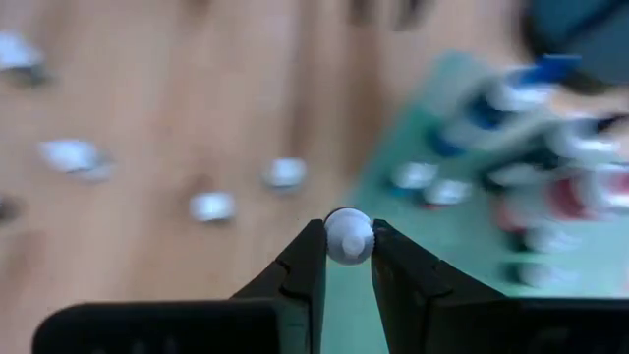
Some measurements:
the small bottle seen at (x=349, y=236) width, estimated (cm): 1.4
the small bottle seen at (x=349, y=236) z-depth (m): 0.093
